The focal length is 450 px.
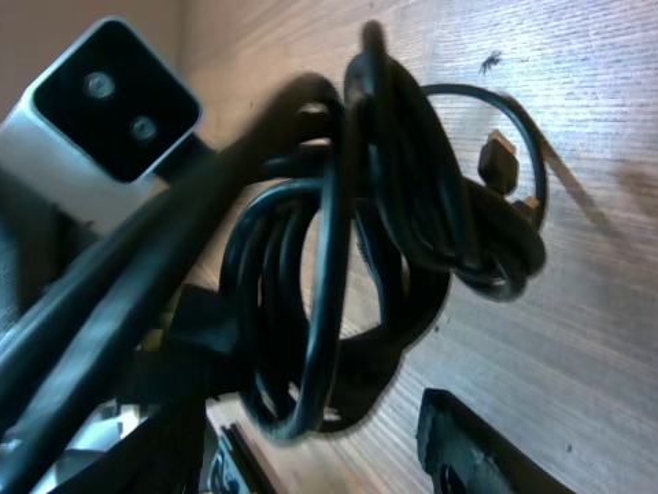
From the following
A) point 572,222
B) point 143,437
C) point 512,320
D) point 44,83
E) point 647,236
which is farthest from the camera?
point 512,320

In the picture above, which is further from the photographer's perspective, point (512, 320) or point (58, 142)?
point (512, 320)

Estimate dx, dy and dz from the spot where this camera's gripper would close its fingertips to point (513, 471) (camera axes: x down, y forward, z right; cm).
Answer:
(-0.4, -3.4, 2.8)

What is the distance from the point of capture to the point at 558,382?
0.20 metres

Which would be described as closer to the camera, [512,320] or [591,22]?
[591,22]

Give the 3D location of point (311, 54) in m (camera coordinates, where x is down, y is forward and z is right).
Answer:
(-0.168, 0.387, -0.015)

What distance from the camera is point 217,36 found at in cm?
60.7

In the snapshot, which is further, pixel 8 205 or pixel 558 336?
pixel 558 336

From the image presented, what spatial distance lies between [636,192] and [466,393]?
133 mm

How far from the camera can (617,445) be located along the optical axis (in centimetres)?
18.2

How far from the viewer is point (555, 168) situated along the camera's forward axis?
0.663ft

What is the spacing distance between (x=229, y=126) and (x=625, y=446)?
515 mm

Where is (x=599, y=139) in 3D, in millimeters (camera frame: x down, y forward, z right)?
(-45, 185, 112)

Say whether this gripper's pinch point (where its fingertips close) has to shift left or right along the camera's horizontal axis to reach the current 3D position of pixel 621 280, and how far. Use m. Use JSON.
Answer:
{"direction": "right", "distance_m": 0.119}

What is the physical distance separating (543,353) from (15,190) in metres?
0.22

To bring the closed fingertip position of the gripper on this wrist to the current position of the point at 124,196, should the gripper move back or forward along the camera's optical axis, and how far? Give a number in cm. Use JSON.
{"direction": "forward", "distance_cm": 6.2}

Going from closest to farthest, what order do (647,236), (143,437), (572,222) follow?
(143,437) < (647,236) < (572,222)

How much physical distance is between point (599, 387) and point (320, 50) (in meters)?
0.32

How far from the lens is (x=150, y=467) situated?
0.06m

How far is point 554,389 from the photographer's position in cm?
20.4

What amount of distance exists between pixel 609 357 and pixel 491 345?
58mm

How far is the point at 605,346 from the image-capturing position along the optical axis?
18.5 centimetres

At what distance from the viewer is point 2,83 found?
2.198ft

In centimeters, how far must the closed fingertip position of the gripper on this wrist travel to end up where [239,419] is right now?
50.6

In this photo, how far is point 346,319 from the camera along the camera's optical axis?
34.5 cm

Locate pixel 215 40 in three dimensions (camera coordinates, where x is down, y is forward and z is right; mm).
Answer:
(-288, 613, -158)

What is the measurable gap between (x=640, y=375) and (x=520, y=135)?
11.6 cm
